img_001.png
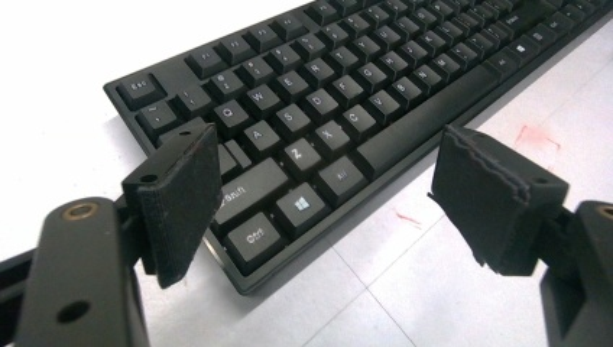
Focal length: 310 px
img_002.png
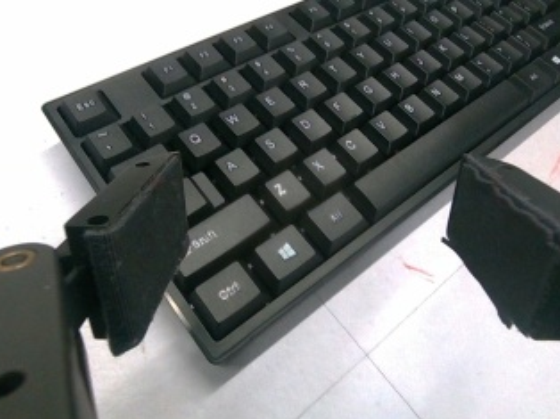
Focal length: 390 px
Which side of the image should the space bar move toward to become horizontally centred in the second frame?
Left.
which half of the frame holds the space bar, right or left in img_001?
Right.
